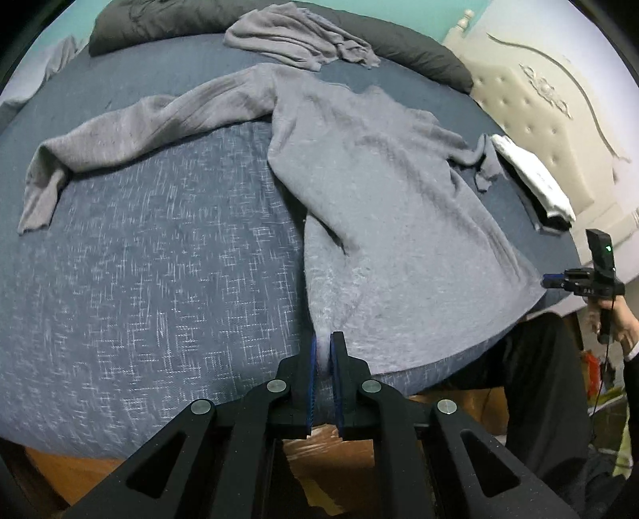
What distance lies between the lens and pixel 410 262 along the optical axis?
26.5 centimetres

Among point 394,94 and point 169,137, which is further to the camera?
point 394,94

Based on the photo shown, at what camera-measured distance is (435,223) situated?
315 millimetres

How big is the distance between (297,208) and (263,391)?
226mm

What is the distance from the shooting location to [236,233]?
0.233 metres

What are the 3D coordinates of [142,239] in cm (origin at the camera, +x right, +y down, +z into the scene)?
(-17.1, -3.1, 19.2)

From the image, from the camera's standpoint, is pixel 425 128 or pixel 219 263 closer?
pixel 219 263

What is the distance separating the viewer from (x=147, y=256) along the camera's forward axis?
188 millimetres

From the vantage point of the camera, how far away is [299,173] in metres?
0.272

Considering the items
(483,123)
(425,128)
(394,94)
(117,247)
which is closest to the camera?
(117,247)

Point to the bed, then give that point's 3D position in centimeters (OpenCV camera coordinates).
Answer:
[160,280], at (-14.1, 0.8, 18.5)

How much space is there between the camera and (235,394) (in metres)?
0.168

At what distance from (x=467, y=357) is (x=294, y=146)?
1.139ft

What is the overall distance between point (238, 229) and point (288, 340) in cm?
11.9

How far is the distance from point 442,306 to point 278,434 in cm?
23.9

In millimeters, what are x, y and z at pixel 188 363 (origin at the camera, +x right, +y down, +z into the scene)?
(-104, 73, 165)

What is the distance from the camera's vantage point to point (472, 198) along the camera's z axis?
1.239 feet

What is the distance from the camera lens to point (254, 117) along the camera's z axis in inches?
12.24
